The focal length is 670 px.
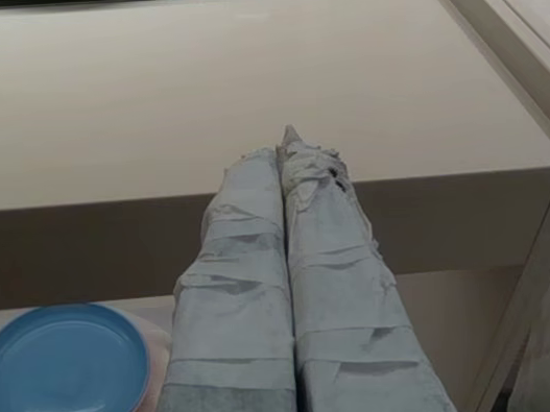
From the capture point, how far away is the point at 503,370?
59.6cm

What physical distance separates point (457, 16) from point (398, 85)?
128mm

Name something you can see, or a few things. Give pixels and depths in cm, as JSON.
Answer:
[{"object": "light blue plate", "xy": [64, 373], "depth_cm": 75.4}]

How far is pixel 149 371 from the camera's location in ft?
2.46

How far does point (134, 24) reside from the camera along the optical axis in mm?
547

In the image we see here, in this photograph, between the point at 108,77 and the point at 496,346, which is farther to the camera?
the point at 496,346

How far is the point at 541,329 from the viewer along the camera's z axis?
2.450 ft

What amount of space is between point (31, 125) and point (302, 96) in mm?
186

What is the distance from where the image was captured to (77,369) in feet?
2.49

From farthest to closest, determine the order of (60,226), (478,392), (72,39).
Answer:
1. (478,392)
2. (72,39)
3. (60,226)

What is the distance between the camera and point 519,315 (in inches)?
21.37

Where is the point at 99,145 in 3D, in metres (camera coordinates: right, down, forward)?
(-0.111, -0.038, 0.420)

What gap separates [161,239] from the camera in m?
0.41

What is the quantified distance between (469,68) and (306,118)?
0.14 meters

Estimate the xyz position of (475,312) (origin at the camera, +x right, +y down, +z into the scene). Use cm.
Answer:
(16.8, 9.0, 57.8)

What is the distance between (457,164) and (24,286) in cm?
28.2

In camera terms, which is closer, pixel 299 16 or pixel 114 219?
pixel 114 219

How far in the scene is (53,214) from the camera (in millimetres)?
380
